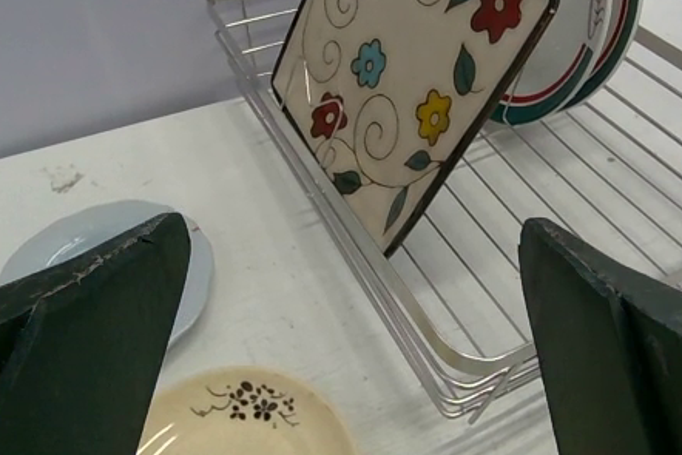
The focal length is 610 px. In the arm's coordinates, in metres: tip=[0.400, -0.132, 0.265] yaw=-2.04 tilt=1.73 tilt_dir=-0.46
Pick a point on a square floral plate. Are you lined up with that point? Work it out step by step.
Square floral plate: pixel (420, 17)
Spot straight below the gripper: below the image
Error right in the image ≈ 0.034 m
Error up in the image ≈ 0.256 m
Image right, in the arm's axes = (cos(yaw), sin(yaw)) = (cos(-2.04), sin(-2.04)) = (-0.452, -0.892)
Image up, in the arm's axes = (-sin(yaw), cos(yaw)) = (0.892, -0.452)
Move = error right · image right + error up · image up = 0.034 · (-0.452, -0.892) + 0.256 · (0.892, -0.452) = (0.213, -0.146) m
New position = tip + move = (0.400, -0.132) + (0.213, -0.146) = (0.613, -0.278) m
Distance to move = √(0.213² + (-0.146)²) = 0.258 m
Lined up (within 0.02 m)? 0.258 ≥ 0.02, so no
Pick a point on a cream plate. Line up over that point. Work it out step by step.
Cream plate: pixel (241, 448)
Spot straight below the gripper: below the image
Error right in the image ≈ -0.069 m
Error up in the image ≈ 0.049 m
Image right, in the arm's axes = (cos(yaw), sin(yaw)) = (cos(-2.04), sin(-2.04)) = (-0.452, -0.892)
Image up, in the arm's axes = (-sin(yaw), cos(yaw)) = (0.892, -0.452)
Move = error right · image right + error up · image up = -0.069 · (-0.452, -0.892) + 0.049 · (0.892, -0.452) = (0.075, 0.039) m
New position = tip + move = (0.400, -0.132) + (0.075, 0.039) = (0.475, -0.093) m
Distance to move = √(0.075² + 0.039²) = 0.085 m
Lined up already (within 0.02 m)? 0.085 ≥ 0.02, so no
